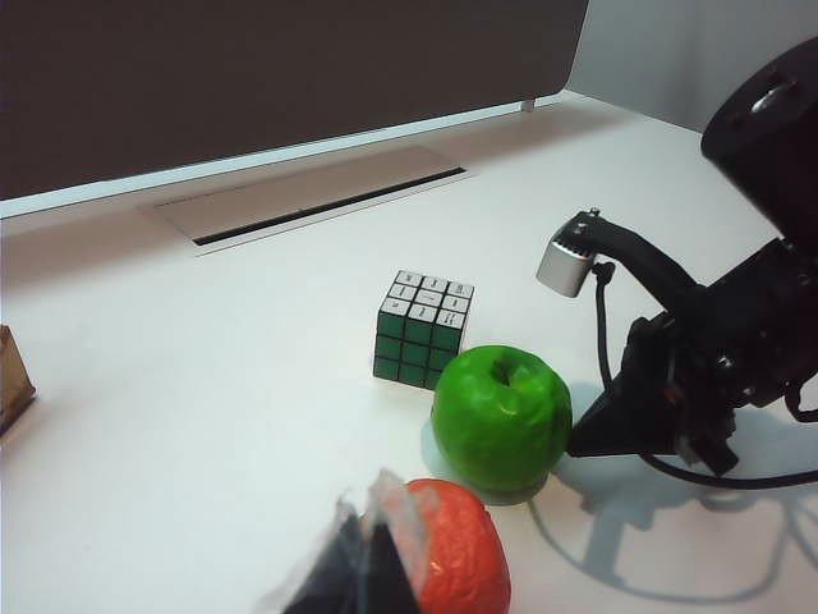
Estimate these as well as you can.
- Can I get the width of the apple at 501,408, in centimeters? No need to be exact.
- Approximately 8 cm
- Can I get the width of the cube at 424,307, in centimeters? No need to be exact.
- Approximately 6 cm
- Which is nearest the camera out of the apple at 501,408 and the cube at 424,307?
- The apple
